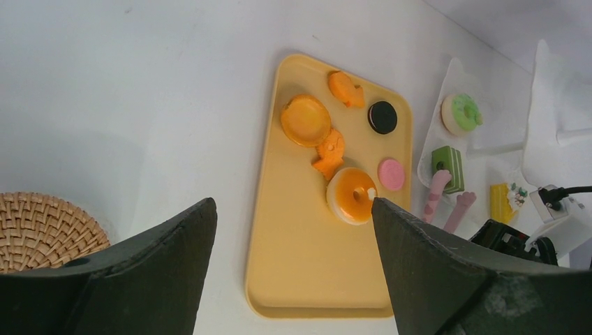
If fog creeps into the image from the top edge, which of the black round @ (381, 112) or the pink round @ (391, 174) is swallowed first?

The black round

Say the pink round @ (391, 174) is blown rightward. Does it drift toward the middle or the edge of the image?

The edge

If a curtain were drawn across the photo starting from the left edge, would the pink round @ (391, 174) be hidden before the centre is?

No

